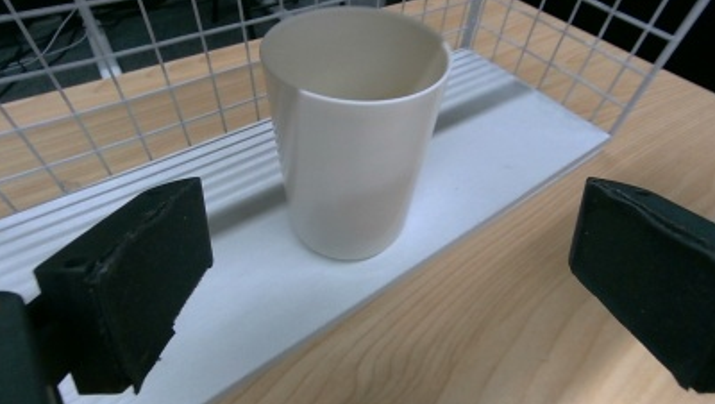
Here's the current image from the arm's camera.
(1) What's the straight distance from the spot at pixel x=676, y=342 over to the spot at pixel x=88, y=168? I need it in centimeters. Digits only.
Solution: 29.5
(2) Next: the open white cup or the spot at pixel x=306, y=222, which is closer to the camera?
Solution: open white cup
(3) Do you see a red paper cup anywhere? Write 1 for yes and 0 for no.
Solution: 0
(4) please estimate depth for the spot at pixel x=345, y=294
I need it in centimeters. Digits only.
Solution: 19.2
